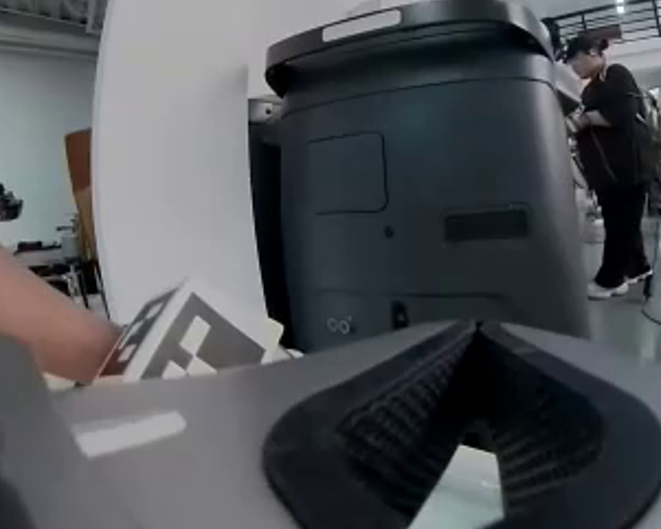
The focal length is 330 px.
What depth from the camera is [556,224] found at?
391mm

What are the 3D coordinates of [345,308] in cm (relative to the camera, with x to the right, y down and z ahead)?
(2.4, 7.3, 59.2)

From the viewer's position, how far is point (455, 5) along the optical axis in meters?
0.318

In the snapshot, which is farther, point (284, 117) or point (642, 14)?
point (642, 14)

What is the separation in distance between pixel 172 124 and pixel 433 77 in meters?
0.408

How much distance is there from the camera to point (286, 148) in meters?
0.624

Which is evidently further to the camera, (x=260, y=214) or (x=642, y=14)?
(x=642, y=14)

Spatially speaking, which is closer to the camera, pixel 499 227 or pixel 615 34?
pixel 499 227

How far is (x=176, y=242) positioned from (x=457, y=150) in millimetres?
446

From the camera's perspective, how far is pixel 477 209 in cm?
42.4

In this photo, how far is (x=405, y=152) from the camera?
46.1cm

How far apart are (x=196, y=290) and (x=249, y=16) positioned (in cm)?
58.0

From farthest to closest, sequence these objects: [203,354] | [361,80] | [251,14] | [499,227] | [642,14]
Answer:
[642,14]
[251,14]
[361,80]
[499,227]
[203,354]

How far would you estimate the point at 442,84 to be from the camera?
406 millimetres

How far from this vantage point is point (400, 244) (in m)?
0.498

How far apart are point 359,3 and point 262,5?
0.740 meters

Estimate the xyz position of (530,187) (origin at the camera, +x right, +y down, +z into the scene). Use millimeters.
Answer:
(266, -95, 386)

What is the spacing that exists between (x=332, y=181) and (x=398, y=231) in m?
0.141

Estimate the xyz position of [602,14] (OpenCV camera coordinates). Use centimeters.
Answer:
(415.0, -399.2, 302.2)

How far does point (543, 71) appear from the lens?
35.5 cm

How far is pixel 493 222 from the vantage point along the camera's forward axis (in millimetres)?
418

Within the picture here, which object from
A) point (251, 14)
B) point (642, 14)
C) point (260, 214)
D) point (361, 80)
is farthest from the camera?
point (642, 14)

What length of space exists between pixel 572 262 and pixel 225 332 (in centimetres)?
45.6
